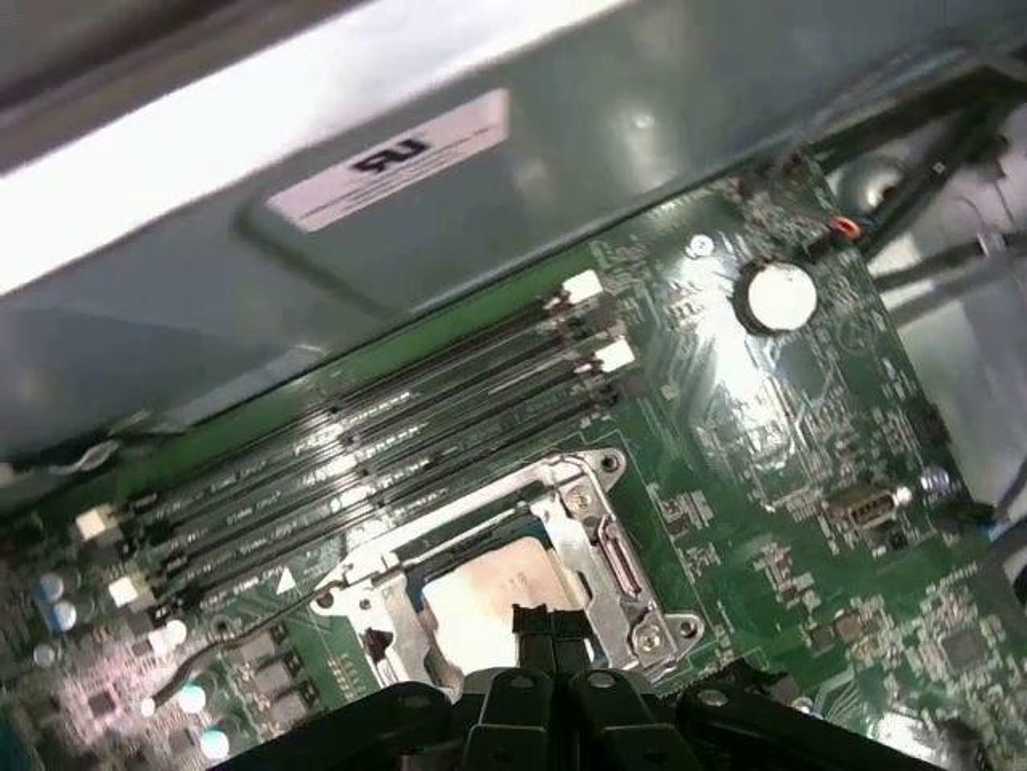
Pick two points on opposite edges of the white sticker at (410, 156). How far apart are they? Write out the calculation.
True size ≈ 3.1 cm
Edge pixels: (287, 216), (508, 110)
Size in the image = sqrt((508 - 287)^2 + (216 - 110)^2) = 245 px
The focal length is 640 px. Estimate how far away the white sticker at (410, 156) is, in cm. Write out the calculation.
Distance from the camera = focal length * true size / size in the image = 640 * 3.1 / 245 = 8.1 cm
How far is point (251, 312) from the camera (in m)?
0.114
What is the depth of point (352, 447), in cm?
18.9
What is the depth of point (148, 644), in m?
0.190
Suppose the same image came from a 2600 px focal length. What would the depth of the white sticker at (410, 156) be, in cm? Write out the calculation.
Distance from the camera = focal length * true size / size in the image = 2600 * 3.1 / 245 = 32.9 cm
